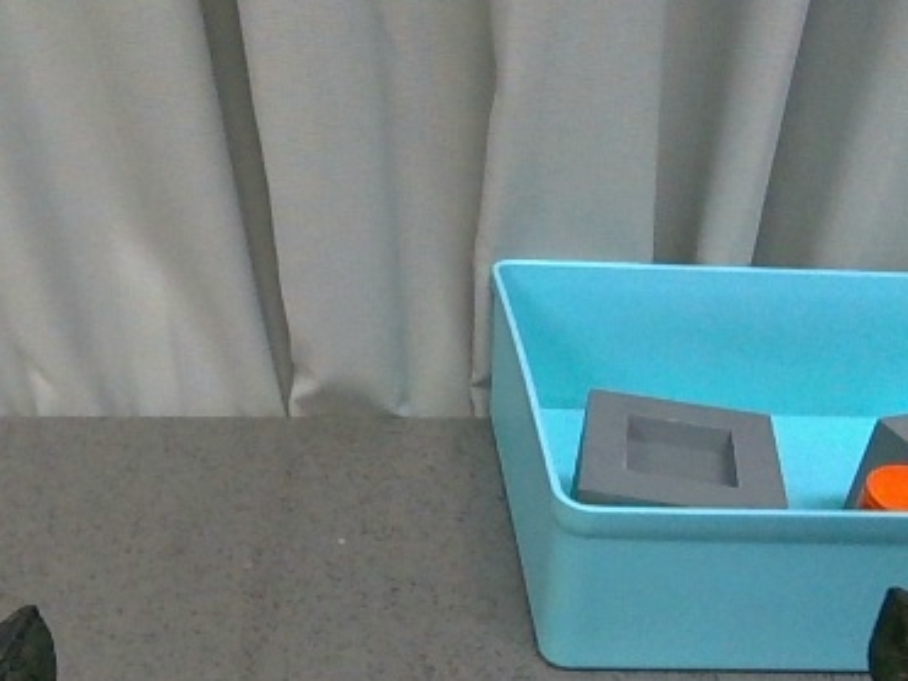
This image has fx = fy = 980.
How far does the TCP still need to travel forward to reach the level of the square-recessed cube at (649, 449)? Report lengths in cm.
33.1 cm

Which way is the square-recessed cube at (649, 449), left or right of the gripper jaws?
right

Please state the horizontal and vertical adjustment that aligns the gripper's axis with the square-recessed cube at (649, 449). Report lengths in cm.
right by 13.1 cm, then down by 16.9 cm

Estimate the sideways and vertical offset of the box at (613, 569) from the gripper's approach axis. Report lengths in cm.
right by 9.6 cm, then down by 17.9 cm

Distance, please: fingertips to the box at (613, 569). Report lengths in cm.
32.1 cm

